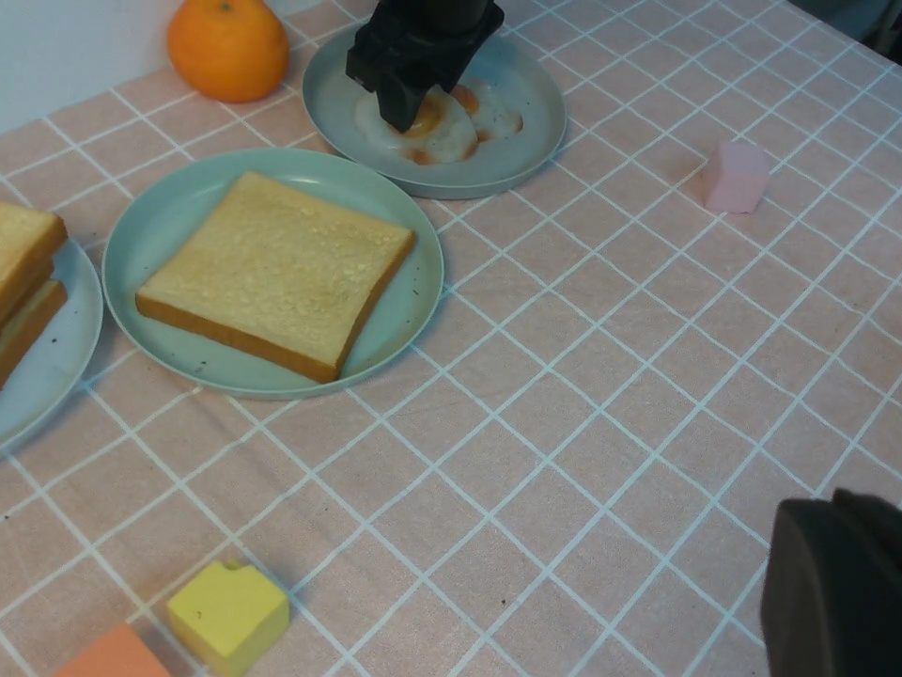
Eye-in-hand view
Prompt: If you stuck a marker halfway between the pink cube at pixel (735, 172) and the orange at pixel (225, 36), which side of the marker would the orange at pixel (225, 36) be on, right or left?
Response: Left

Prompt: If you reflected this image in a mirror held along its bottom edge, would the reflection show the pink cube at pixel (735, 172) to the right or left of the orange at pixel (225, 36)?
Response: Right

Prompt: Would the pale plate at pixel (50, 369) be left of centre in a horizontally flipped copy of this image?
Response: No

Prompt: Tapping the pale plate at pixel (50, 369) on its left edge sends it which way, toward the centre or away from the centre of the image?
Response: Toward the centre

